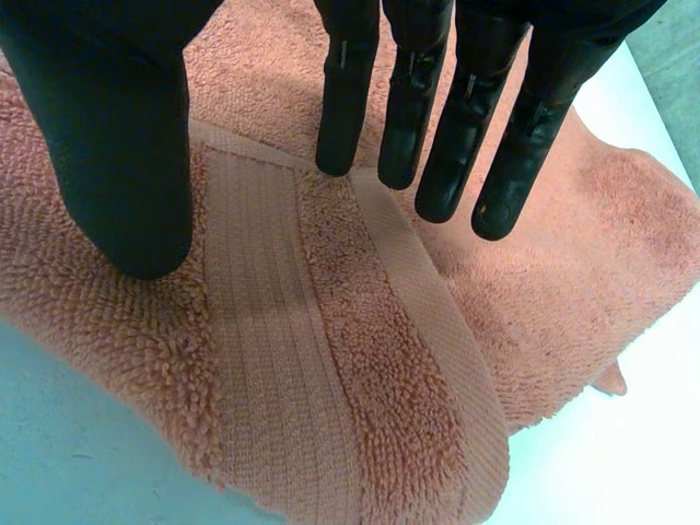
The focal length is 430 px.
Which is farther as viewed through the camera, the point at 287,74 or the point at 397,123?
the point at 287,74

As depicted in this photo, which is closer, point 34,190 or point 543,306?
point 34,190

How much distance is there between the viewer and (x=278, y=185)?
0.158 metres

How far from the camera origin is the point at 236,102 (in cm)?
17.0

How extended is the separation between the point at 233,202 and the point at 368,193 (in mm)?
54

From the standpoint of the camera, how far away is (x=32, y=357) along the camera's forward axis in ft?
0.335

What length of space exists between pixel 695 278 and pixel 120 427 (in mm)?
282

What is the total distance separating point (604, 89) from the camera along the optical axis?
0.441m

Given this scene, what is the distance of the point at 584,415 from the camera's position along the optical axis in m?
0.217

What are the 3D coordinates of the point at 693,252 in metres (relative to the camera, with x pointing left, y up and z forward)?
(-0.197, 0.004, 0.241)

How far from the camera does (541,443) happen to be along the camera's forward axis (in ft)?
0.644

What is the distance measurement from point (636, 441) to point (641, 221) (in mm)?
124

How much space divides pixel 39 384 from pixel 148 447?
0.030m

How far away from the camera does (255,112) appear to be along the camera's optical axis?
172 mm

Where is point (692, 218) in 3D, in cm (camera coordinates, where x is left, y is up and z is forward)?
(-20.3, 2.4, 25.0)

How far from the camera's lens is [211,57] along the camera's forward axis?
175 millimetres

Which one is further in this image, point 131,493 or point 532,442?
point 532,442
